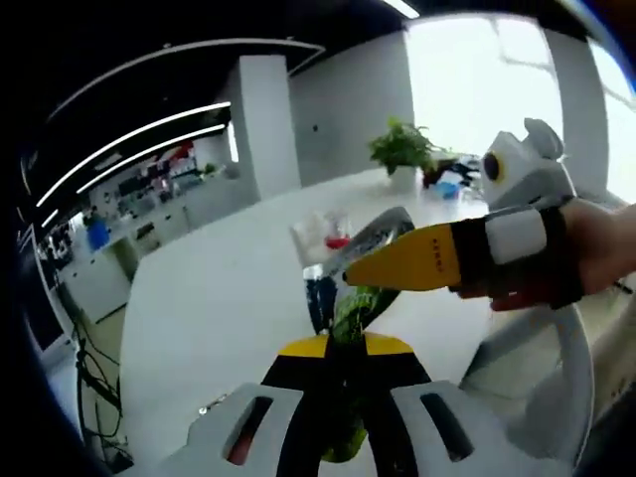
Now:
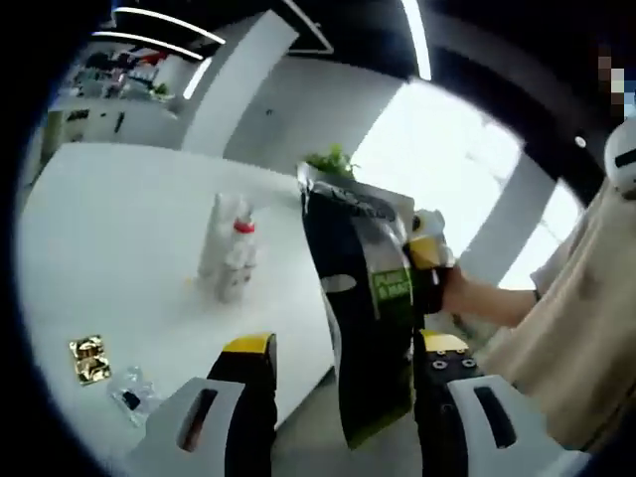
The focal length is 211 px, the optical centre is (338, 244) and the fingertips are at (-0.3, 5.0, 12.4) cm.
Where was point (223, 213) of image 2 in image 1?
[305, 240]
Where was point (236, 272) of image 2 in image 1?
[346, 288]
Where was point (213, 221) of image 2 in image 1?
[301, 252]
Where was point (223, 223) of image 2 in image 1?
[311, 248]
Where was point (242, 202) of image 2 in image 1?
[324, 220]
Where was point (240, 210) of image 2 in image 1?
[324, 228]
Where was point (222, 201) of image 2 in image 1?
[298, 230]
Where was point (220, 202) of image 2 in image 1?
[297, 232]
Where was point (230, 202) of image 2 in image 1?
[308, 227]
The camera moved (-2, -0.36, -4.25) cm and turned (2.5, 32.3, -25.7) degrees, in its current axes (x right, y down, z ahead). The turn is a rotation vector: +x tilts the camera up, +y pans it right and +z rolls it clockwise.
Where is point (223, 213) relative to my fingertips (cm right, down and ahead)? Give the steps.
Same point in image 1: (305, 240)
Lens distortion: too large to triangulate
Depth ≈ 27.6 cm
Right of the camera ≈ -17.1 cm
Down from the camera ≈ -4.6 cm
Offset = (right, down, depth) − fingertips = (-17.1, -4.6, 27.6) − (-0.3, 5.0, 12.4) = (-16.8, -9.6, 15.2) cm
Between the fingers? no
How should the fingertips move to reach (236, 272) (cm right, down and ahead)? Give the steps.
Same point in image 1: (346, 288)
Lens distortion: too large to triangulate
Depth ≈ 30.5 cm
Right of the camera ≈ -16.3 cm
Down from the camera ≈ 4.5 cm
Offset = (right, down, depth) − fingertips = (-16.3, 4.5, 30.5) − (-0.3, 5.0, 12.4) = (-16.0, -0.5, 18.1) cm
Between the fingers? no
